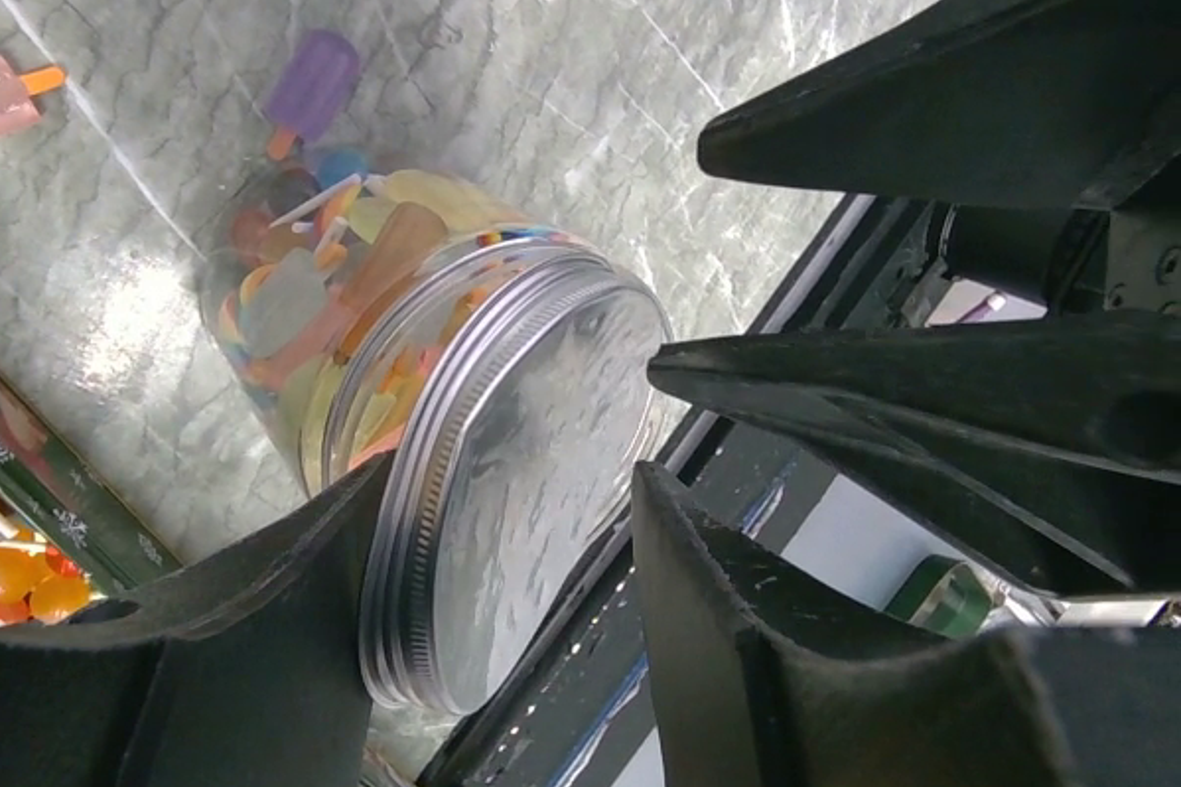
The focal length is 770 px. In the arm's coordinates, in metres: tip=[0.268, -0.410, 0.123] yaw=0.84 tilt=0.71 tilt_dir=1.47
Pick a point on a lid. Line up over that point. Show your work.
Lid: pixel (531, 423)
Spot straight below the gripper: (516, 471)
Offset right in the image ≈ -0.006 m
Offset up in the image ≈ 0.020 m
Image right, in the arm's axes = (cos(yaw), sin(yaw)) = (cos(0.84), sin(0.84)) = (0.667, 0.745)
Image up, in the arm's axes = (-sin(yaw), cos(yaw)) = (-0.745, 0.667)
Move = offset right × image right + offset up × image up = -0.006 × (0.667, 0.745) + 0.020 × (-0.745, 0.667) = (-0.019, 0.009) m
Goal = tip + move = (0.268, -0.410) + (-0.019, 0.009) = (0.249, -0.401) m
Length of the move = √((-0.019)² + 0.009²) = 0.021 m
Lined up to begin with (within 0.02 m)? 0.021 ≥ 0.02, so no
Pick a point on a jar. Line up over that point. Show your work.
Jar: pixel (395, 310)
Spot straight below the gripper: (516, 471)
Offset right in the image ≈ -0.014 m
Offset up in the image ≈ 0.031 m
Image right, in the arm's axes = (cos(yaw), sin(yaw)) = (cos(0.84), sin(0.84)) = (0.667, 0.745)
Image up, in the arm's axes = (-sin(yaw), cos(yaw)) = (-0.745, 0.667)
Move = offset right × image right + offset up × image up = -0.014 × (0.667, 0.745) + 0.031 × (-0.745, 0.667) = (-0.032, 0.010) m
Goal = tip + move = (0.268, -0.410) + (-0.032, 0.010) = (0.236, -0.400) m
Length of the move = √((-0.032)² + 0.010²) = 0.034 m
Lined up to begin with (within 0.02 m)? 0.034 ≥ 0.02, so no
